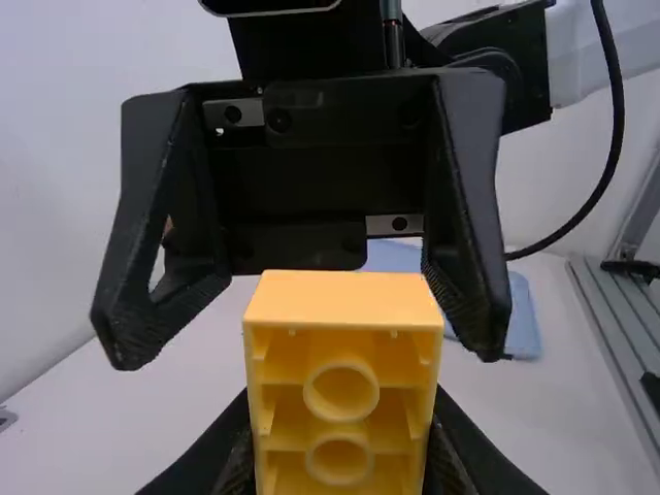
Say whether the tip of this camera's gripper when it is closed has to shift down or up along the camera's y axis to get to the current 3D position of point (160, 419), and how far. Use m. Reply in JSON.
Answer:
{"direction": "down", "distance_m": 0.142}

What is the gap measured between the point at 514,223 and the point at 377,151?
88.9cm

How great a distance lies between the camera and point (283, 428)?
2.92 inches

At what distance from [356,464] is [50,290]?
51.5 cm

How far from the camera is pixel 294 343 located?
0.230 ft

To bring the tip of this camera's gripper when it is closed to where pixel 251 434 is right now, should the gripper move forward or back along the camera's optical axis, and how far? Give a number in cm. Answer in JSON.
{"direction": "back", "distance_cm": 2.3}

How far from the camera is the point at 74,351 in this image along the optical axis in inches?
20.28

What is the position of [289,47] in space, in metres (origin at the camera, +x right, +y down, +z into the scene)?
(-0.017, -0.068, 0.134)

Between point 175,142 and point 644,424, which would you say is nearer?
point 175,142

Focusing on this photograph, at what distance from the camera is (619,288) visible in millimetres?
775

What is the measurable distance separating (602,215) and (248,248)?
0.942 m

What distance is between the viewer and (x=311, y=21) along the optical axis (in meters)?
0.129

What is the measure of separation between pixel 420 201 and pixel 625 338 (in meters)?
0.661

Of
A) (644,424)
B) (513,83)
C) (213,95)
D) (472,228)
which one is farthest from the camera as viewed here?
(644,424)

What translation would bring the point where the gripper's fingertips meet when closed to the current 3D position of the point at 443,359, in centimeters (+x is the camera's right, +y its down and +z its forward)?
(14.7, 11.7, 47.1)

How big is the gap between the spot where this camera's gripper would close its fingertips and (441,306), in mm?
34

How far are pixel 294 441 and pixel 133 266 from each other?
4.7 cm

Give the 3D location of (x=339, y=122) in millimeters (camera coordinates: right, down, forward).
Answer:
(0, -41, 127)

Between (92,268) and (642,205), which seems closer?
(92,268)

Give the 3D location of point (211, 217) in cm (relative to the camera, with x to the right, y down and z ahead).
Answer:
(-4.1, -1.1, 13.1)

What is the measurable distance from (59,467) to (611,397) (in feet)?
2.120

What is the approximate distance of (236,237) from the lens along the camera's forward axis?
0.480ft

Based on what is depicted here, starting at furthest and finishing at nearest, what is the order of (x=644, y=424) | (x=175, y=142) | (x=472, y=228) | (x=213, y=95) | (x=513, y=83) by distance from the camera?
(x=644, y=424)
(x=513, y=83)
(x=213, y=95)
(x=175, y=142)
(x=472, y=228)

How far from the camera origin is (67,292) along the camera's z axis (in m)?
0.486

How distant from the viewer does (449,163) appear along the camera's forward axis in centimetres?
9.4

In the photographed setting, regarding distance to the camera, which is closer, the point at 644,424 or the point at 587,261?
the point at 644,424

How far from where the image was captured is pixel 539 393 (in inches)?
20.74
